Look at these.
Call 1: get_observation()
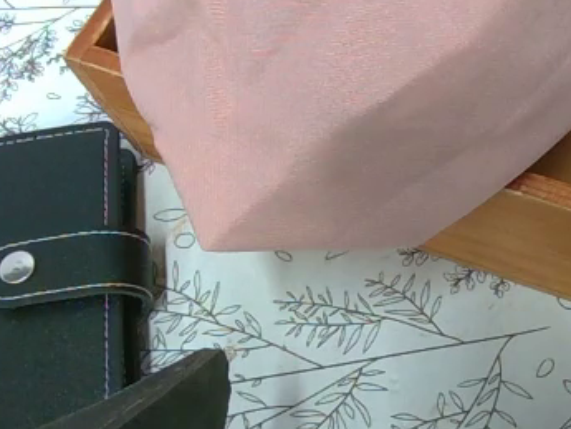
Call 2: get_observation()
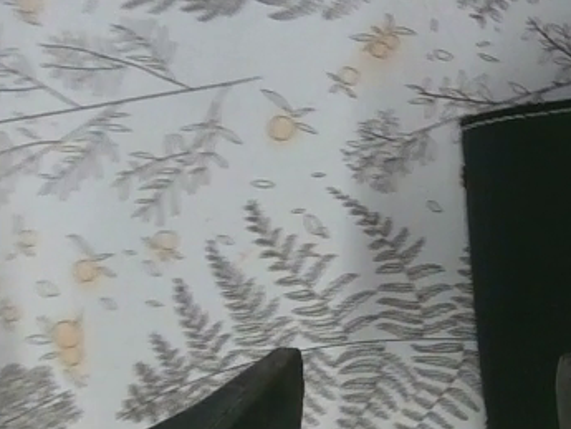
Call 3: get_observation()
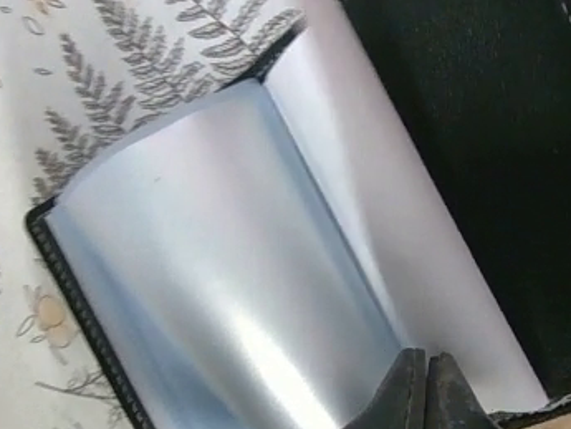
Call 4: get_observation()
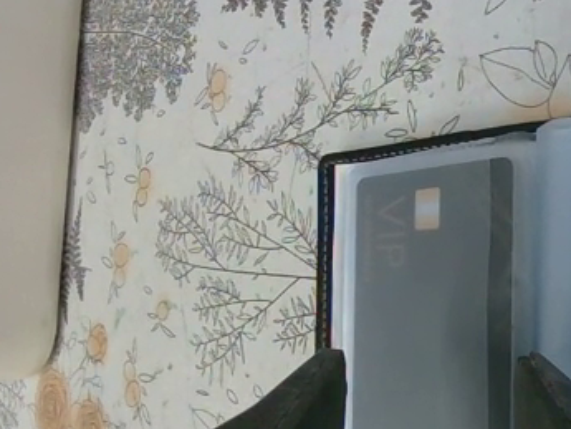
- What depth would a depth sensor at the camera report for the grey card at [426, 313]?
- approx. 18.3 cm
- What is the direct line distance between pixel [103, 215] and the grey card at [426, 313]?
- approx. 20.7 cm
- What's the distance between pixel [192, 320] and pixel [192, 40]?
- approx. 11.2 cm
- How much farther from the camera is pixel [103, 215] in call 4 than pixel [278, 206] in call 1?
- 20.5 cm
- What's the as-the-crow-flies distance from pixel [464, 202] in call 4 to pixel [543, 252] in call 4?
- approx. 2.7 cm
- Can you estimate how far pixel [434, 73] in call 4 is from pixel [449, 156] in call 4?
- approx. 3.2 cm
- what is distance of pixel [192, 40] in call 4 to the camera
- approx. 30.6 cm
